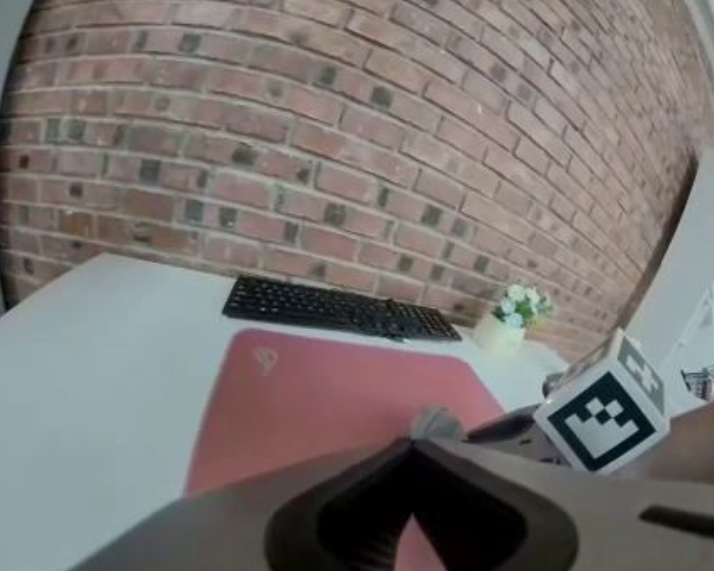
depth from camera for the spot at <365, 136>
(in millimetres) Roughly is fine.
451 millimeters.
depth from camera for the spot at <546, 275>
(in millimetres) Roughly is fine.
647 millimeters.
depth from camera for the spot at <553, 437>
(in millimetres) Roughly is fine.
114 millimeters.
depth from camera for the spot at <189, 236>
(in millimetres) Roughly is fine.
468 millimeters.
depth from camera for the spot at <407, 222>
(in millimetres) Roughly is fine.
529 millimeters.
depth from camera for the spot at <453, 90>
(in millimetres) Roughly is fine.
428 millimeters.
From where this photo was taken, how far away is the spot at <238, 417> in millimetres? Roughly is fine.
225 millimeters.
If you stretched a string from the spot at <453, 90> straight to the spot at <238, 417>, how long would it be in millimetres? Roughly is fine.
631 millimeters.
